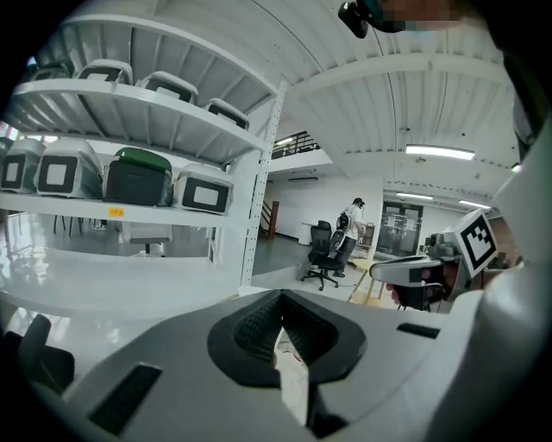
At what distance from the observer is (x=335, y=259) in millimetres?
2325

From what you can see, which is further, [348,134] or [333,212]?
[333,212]

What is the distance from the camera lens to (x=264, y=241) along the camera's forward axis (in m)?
3.725

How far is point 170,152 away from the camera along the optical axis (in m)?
0.721

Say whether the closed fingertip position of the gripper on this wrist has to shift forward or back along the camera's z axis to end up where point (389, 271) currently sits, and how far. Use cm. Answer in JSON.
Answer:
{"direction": "forward", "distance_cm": 3.5}

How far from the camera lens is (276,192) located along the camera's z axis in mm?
5673

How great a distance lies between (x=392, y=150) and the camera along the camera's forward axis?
2016mm

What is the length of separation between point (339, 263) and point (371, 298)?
0.865m

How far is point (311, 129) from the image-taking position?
6.091ft

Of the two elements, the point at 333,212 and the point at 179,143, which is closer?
the point at 179,143

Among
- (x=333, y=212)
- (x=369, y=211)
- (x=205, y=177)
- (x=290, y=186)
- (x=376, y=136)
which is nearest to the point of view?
(x=205, y=177)

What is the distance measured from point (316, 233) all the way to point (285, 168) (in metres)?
2.560

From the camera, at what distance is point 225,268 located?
107.4 cm

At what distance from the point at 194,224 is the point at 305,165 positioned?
11.897 ft

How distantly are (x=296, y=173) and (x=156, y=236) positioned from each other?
4.579 m

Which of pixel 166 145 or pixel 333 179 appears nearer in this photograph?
pixel 166 145

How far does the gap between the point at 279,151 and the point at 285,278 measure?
443.9 centimetres

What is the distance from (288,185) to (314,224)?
6.574 ft

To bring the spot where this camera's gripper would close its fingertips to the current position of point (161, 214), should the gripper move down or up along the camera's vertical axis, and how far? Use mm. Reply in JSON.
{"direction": "up", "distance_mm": 85}

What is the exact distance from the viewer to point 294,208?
16.507 ft

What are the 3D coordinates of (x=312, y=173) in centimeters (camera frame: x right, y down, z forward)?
(121.5, -179.2, 436.7)

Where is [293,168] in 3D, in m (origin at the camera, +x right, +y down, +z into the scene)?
(0.481, -1.718, 3.882)

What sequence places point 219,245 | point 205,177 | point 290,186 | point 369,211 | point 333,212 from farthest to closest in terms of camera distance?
point 290,186 > point 333,212 > point 369,211 > point 219,245 > point 205,177

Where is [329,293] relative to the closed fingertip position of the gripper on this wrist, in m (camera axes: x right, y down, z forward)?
(0.788, 1.051, 1.724)

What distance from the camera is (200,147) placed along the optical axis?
27.85 inches

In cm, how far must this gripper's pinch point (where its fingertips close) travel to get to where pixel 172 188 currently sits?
70.6

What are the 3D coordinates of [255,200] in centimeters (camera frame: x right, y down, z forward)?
(-11.5, -11.7, 65.4)
